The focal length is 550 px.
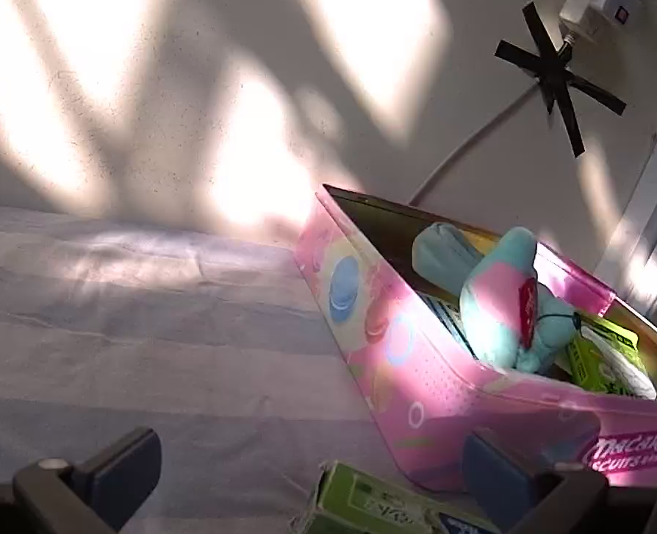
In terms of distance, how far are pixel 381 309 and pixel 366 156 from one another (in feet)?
0.754

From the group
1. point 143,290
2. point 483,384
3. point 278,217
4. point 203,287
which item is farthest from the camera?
point 278,217

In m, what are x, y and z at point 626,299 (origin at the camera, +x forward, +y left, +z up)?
(0.724, -0.441, -0.041)

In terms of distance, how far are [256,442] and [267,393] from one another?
41 mm

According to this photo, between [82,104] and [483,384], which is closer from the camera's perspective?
[483,384]

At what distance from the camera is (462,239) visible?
0.472 meters

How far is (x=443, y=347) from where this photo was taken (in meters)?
0.252

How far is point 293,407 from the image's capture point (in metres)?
0.280

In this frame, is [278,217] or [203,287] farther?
[278,217]

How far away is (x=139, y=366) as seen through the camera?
0.865ft

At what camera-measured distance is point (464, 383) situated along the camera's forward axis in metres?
0.236

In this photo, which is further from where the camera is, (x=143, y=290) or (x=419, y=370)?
(x=143, y=290)

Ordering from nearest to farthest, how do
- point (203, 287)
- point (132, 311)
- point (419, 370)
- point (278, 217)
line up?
point (419, 370) < point (132, 311) < point (203, 287) < point (278, 217)

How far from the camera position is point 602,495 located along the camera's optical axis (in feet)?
0.270

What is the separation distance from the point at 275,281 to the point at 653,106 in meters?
0.578

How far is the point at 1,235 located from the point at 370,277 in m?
0.255

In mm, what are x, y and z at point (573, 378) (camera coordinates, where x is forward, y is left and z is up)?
(356, -175, -76)

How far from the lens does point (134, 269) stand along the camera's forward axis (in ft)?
1.180

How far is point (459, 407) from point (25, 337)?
216mm

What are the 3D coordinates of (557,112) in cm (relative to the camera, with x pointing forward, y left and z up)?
(56.8, -26.0, 17.9)

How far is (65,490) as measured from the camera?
78 mm

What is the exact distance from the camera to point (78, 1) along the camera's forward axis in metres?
0.342

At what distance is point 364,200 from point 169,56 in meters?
0.219
